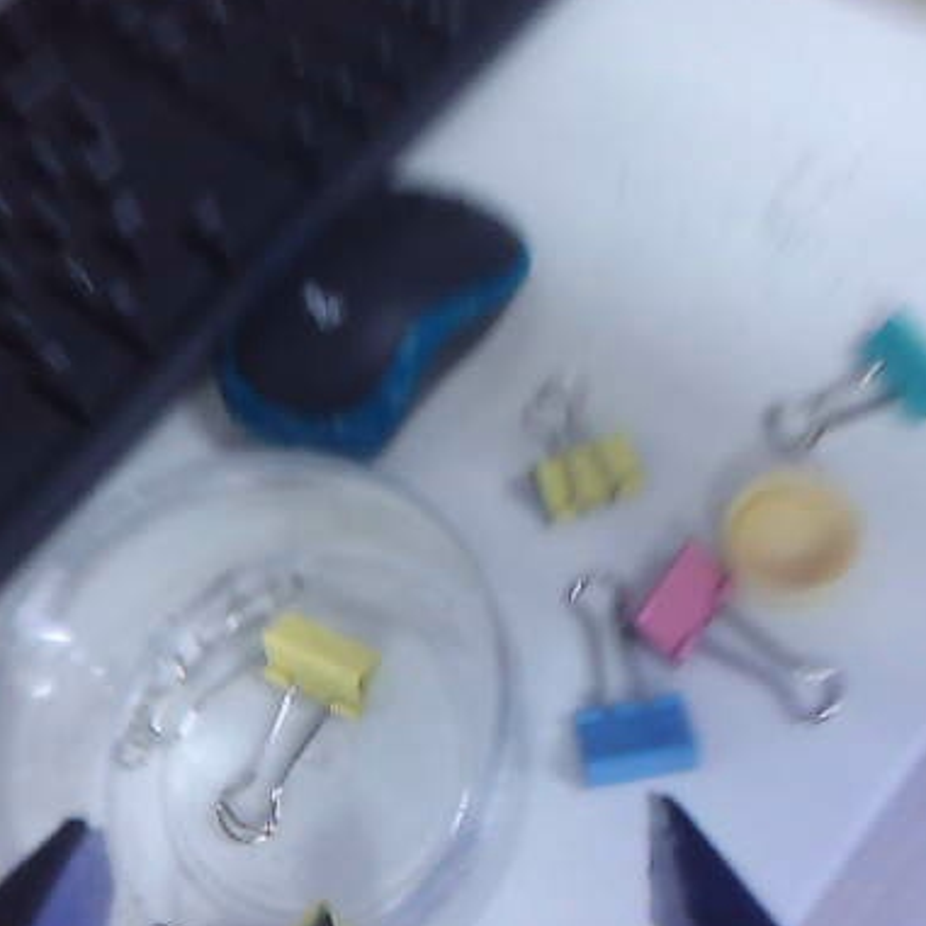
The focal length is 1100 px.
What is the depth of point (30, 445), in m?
0.28
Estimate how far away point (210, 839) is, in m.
0.25
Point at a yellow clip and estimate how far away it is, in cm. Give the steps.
Pixel: (317, 659)
Edge pixels: (263, 639), (368, 685)
Apparent span = sqrt((368 - 263)**2 + (685 - 639)**2) = 115 px
Physical span ~ 2.7 cm
Distance = focal length * physical span / apparent span = 1100 * 2.7 / 115 = 25.8 cm
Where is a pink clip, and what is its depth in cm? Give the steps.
Pixel: (689, 594)
Edge pixels: (652, 644), (716, 559)
Apparent span = sqrt((716 - 652)**2 + (644 - 559)**2) = 106 px
Physical span ~ 2.6 cm
Distance = focal length * physical span / apparent span = 1100 * 2.6 / 106 = 27.0 cm
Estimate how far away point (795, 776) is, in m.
0.25
